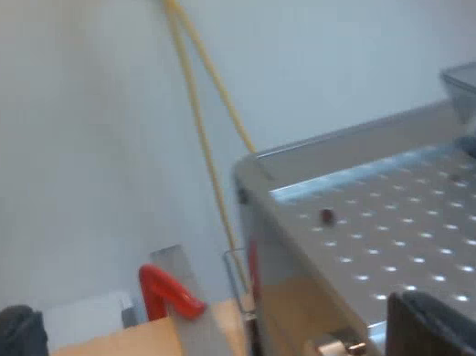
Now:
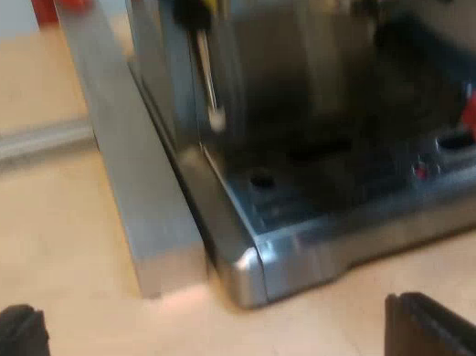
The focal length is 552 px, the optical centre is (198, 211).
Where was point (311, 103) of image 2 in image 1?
out of view
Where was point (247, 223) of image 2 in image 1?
out of view
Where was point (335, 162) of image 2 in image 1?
out of view
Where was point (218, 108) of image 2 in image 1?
out of view
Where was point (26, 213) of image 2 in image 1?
out of view
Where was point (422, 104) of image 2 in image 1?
out of view
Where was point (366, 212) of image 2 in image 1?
out of view
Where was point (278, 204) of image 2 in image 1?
out of view
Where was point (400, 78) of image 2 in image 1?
out of view
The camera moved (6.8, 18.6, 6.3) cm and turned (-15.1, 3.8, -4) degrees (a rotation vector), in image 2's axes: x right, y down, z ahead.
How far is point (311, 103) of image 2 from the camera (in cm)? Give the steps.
Match in image 1: out of view, so can't triangulate
Estimated depth ≈ 46.3 cm
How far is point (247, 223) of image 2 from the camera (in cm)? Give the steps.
Match in image 1: out of view, so can't triangulate
Estimated depth ≈ 39.1 cm
